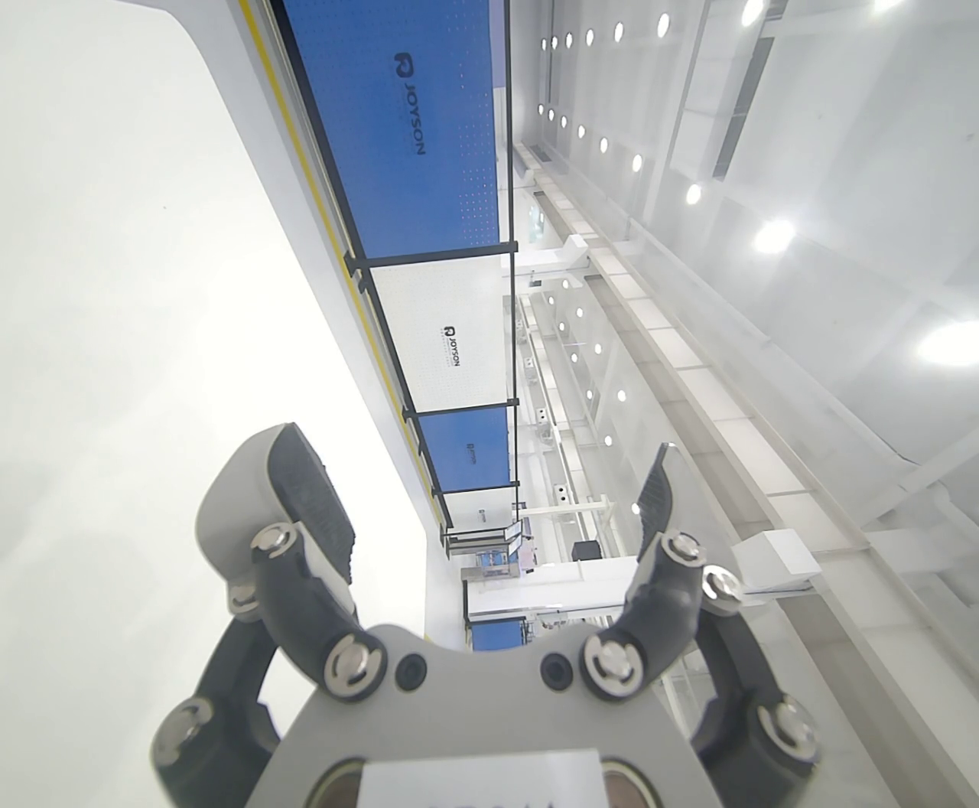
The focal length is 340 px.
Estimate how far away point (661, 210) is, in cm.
422.9
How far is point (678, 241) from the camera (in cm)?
404.7
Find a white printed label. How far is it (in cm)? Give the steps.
Pixel: (548, 778)
Edge pixels: (362, 778), (602, 778)
Size in the image = 602 − 362 = 240 px
Real size ≈ 3.4 cm
Depth = focal length × real size / size in the image = 340 × 3.4 / 240 = 4.8 cm
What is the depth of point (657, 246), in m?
4.323
